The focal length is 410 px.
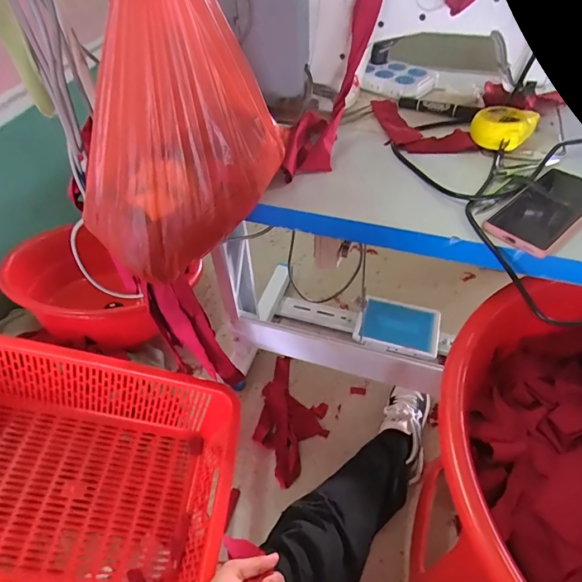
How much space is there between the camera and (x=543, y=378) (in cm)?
54.0

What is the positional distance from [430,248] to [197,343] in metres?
0.548

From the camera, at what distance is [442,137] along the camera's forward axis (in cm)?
61.6

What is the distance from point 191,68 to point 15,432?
0.928m

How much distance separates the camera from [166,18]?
0.397 meters

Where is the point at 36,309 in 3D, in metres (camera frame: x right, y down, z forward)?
(-0.616, 0.044, 0.984)

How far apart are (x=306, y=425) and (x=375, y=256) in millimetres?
672

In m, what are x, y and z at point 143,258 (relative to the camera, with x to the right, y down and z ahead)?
(-0.176, -0.039, 0.488)

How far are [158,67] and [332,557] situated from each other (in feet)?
2.413

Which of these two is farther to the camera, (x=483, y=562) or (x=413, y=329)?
(x=413, y=329)

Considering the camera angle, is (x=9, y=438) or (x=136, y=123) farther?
(x=9, y=438)

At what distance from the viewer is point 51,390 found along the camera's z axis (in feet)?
3.195

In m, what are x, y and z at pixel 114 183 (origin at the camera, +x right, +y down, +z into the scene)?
(-0.205, -0.125, 0.472)

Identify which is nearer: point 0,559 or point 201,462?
point 0,559

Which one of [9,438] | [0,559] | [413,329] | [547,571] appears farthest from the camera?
[413,329]

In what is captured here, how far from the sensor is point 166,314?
0.776 m

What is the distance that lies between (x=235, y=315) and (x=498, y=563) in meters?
0.756

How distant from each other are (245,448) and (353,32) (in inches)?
37.69

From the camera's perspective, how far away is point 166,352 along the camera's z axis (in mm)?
1263

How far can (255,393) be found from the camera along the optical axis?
46.80 inches

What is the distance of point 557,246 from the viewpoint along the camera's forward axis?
1.491 ft

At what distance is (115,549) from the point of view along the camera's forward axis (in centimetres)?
87.6

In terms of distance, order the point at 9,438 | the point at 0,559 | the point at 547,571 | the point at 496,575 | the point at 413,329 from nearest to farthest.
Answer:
the point at 496,575 → the point at 547,571 → the point at 0,559 → the point at 9,438 → the point at 413,329
